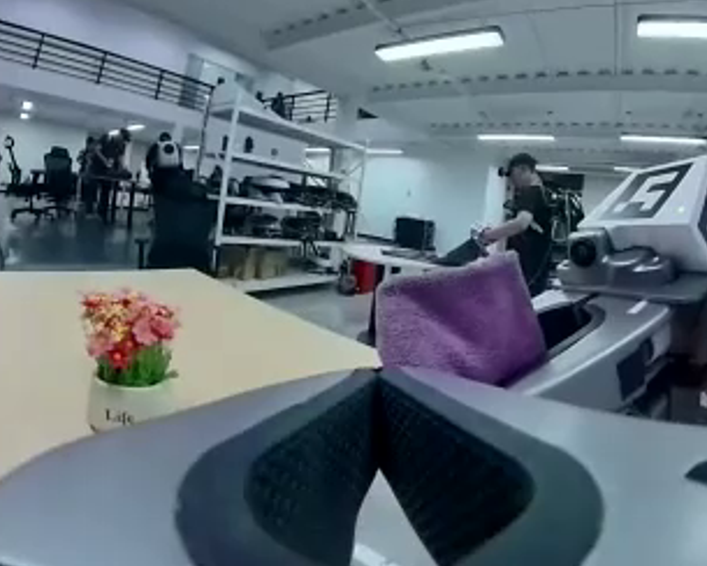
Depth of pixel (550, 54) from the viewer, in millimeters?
2934 millimeters.

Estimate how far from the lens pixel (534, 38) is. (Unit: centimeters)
267.6 centimeters.

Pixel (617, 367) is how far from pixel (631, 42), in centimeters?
409.2 centimeters.

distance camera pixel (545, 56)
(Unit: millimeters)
3002 millimeters.

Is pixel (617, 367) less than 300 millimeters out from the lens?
Yes.

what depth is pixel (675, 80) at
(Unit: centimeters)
264.4 centimeters.

